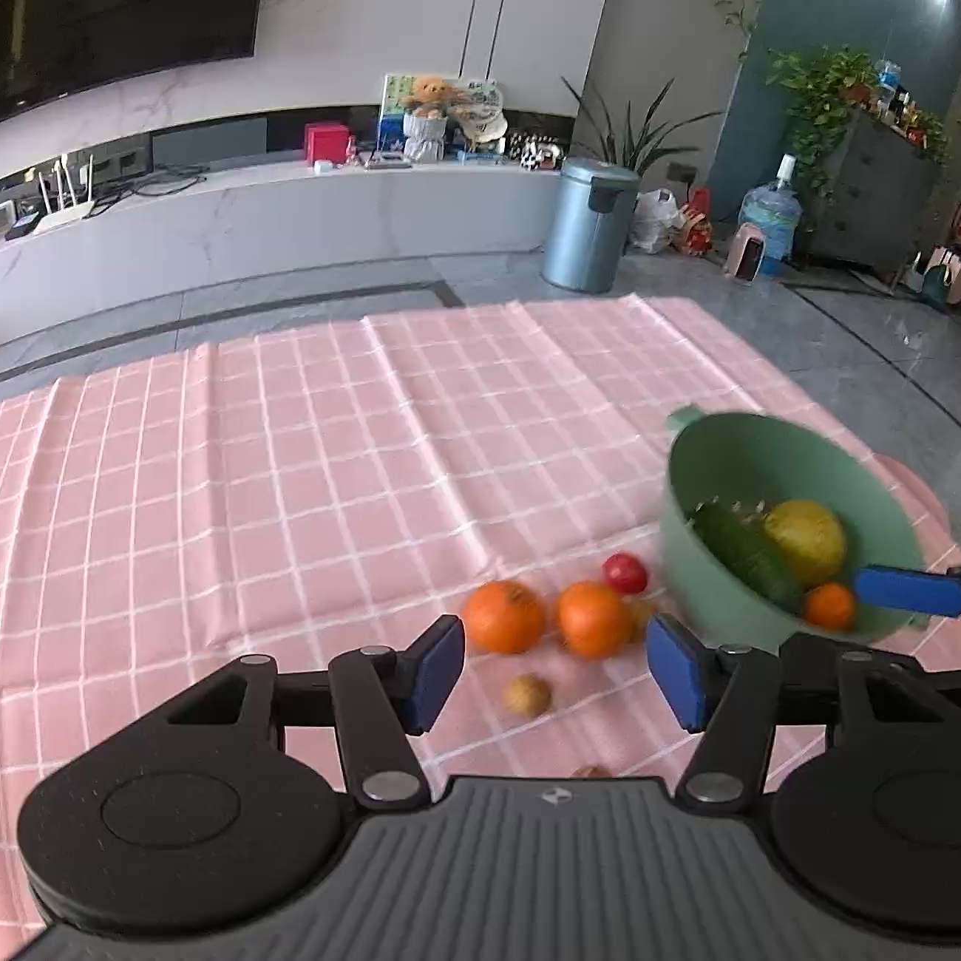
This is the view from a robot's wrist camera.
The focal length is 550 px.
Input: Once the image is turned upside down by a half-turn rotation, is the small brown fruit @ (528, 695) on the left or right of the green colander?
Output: right
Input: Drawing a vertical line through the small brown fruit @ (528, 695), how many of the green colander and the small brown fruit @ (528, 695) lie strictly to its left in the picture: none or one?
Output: none
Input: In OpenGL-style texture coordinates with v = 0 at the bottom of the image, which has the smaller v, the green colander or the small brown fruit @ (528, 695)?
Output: the small brown fruit
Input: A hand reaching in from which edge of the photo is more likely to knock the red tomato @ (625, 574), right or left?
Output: right
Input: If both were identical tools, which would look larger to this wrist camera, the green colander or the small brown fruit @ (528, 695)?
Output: the small brown fruit
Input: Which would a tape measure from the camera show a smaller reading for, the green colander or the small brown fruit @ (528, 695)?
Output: the small brown fruit
